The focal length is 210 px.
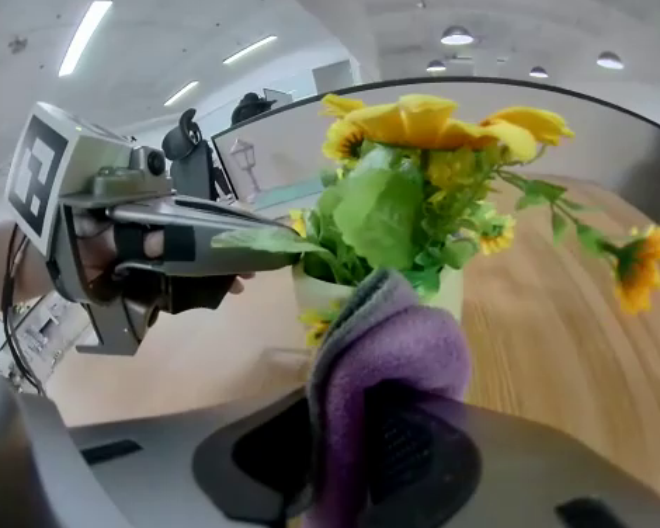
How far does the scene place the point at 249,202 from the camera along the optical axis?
647mm

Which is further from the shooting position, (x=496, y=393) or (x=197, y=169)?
(x=197, y=169)

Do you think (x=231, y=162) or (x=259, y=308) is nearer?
(x=259, y=308)

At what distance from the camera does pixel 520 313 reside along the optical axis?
142 millimetres

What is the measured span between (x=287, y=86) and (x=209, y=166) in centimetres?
477.5

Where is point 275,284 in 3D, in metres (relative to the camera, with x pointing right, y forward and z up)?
(-0.067, 0.257, -0.025)

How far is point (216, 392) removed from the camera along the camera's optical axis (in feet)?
0.49

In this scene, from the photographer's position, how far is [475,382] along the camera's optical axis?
0.11 meters

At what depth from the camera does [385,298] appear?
8.5cm

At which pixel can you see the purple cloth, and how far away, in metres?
(396, 344), 0.079 metres

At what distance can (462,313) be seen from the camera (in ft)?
0.53

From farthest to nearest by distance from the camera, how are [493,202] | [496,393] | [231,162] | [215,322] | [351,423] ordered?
[231,162]
[493,202]
[215,322]
[496,393]
[351,423]

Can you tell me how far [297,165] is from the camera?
0.64 m

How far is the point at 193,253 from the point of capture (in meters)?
0.10

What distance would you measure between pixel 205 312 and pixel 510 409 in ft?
1.03

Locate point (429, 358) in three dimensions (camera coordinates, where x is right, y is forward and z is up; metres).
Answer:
(0.043, 0.081, -0.041)

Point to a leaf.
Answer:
(263, 243)

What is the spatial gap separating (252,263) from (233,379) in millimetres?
113

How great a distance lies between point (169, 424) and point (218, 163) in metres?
0.87
